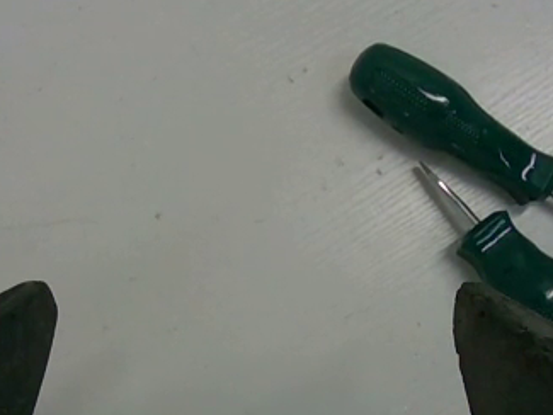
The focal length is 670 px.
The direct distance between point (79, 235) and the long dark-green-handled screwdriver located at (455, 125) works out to 0.17 metres.
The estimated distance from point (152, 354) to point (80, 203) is 0.08 metres.
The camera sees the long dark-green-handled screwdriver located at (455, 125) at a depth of 0.27 metres.
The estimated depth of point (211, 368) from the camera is 0.29 metres.
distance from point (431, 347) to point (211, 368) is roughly 0.09 metres
